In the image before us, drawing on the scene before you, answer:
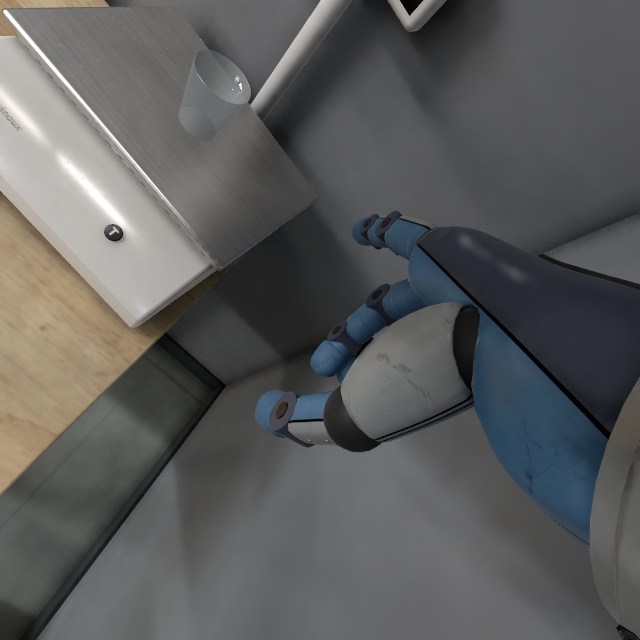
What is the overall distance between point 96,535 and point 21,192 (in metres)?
1.054

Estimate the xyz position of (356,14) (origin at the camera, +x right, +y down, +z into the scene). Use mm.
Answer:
(46, -382, 466)

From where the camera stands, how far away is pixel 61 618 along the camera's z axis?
84.2 centimetres

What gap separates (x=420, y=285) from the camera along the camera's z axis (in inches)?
4.02

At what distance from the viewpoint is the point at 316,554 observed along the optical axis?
1.444ft

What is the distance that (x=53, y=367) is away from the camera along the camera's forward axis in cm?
38.1

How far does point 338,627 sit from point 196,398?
1102 millimetres

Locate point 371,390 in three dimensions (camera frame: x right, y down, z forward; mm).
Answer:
(12, 16, 87)

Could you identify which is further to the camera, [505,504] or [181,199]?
[181,199]

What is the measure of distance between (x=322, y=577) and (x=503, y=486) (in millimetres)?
221

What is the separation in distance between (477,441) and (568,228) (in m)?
0.343

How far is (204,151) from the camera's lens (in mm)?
458

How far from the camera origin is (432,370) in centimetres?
7.8

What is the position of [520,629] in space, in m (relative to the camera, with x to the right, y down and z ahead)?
(0.138, 0.213, 0.257)

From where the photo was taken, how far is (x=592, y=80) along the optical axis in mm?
416

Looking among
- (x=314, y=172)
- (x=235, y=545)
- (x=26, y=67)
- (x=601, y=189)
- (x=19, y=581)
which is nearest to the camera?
(x=26, y=67)

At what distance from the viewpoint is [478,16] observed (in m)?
0.421

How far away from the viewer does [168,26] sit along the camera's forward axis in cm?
48.6

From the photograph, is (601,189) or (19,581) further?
(19,581)

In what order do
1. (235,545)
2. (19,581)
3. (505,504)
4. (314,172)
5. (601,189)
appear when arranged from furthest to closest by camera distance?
(19,581), (314,172), (235,545), (601,189), (505,504)

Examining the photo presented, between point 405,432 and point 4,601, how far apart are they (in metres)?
1.308

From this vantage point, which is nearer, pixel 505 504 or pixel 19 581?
pixel 505 504

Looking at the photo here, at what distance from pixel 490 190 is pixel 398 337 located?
0.542 meters
